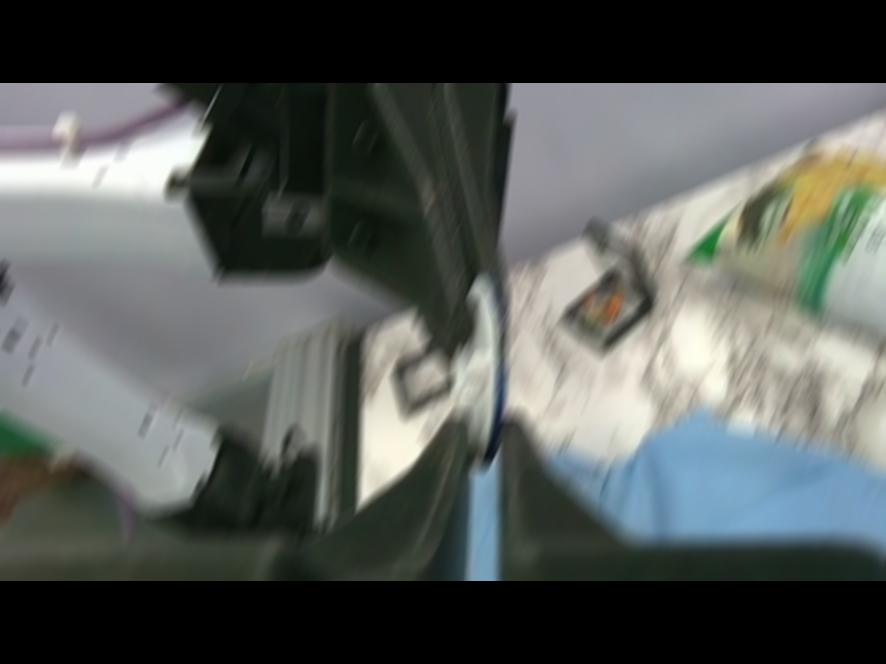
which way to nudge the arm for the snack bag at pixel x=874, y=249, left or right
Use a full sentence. Relative to the gripper, the snack bag at pixel x=874, y=249 is on the right.
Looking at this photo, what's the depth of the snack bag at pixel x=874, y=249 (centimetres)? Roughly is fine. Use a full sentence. The depth of the snack bag at pixel x=874, y=249 is 47 cm.
